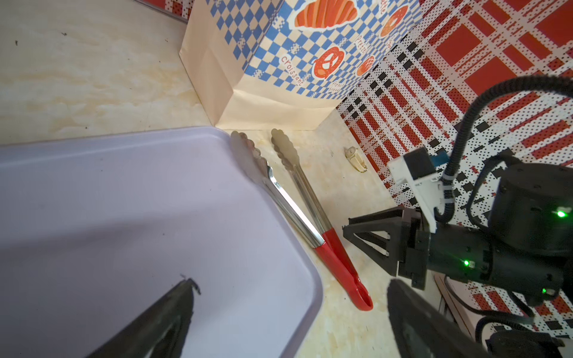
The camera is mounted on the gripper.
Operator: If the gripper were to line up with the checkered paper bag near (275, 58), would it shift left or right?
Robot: My answer: left.
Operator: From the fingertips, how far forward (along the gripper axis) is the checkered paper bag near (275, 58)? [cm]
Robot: Approximately 21.8 centimetres.
